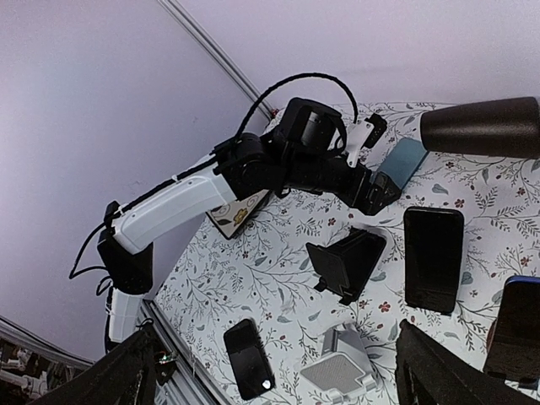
Starting at the gripper's fingertips, how far do you go along each camera axis (x forward, y left, z up) to get to the phone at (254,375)? Answer in inches as x, y, z.
(13.2, 1.2, -9.7)
Assuming camera axes x forward, y left, z up, what's the position vector of the small black bracket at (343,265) with respect to the gripper fingertips, in inches?
(10.8, -3.7, -1.3)
